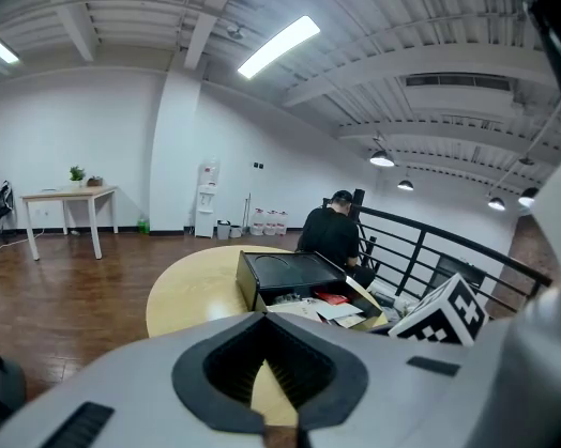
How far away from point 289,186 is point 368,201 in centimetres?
385.0

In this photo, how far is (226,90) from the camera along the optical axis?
7.269ft

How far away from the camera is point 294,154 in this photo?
335.3cm

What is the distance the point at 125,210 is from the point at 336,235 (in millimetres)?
2875

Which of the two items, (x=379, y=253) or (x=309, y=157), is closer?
(x=309, y=157)

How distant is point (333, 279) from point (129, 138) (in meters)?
2.952

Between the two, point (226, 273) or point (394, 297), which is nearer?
point (226, 273)

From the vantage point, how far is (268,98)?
2642 millimetres

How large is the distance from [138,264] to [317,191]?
3.810m

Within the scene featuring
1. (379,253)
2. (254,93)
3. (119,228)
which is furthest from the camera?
(379,253)

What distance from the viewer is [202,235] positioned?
7.894 ft

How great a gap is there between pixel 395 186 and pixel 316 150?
11.432 ft

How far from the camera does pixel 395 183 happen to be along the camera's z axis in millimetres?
5060

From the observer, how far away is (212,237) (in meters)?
2.502

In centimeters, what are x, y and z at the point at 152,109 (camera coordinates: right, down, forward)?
(-182.9, -174.6, 169.4)

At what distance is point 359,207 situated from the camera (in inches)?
84.60

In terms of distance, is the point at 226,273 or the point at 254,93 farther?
the point at 254,93

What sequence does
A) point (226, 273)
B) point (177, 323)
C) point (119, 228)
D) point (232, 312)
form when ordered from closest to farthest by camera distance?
point (177, 323) → point (232, 312) → point (226, 273) → point (119, 228)

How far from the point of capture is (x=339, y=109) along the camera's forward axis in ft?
9.796

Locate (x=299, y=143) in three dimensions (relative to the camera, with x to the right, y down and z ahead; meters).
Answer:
(0.426, -1.740, 3.345)

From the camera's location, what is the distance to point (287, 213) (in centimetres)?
366.1

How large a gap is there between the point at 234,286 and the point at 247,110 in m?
3.110

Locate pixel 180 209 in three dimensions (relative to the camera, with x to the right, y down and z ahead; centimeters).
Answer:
(-153.1, -24.7, 221.4)
